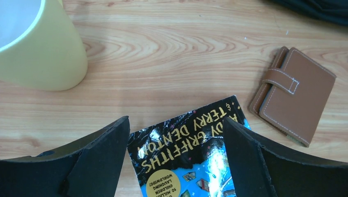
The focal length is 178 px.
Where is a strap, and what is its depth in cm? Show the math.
Position in the image: (282, 79)
Opposite edges: (266, 73), (297, 86)
Size in the image = √((297 − 266)² + (86 − 73)²) = 34 px
True size ≈ 3.9 cm
Distance from the camera = focal length × true size / size in the image = 178 × 3.9 / 34 = 20.4 cm
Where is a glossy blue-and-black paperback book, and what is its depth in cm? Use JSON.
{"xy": [184, 157], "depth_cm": 17.5}
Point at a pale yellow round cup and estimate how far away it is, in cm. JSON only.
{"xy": [41, 54], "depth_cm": 12.8}
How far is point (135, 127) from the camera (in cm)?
19.9
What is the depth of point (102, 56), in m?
0.217
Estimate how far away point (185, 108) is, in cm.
21.0
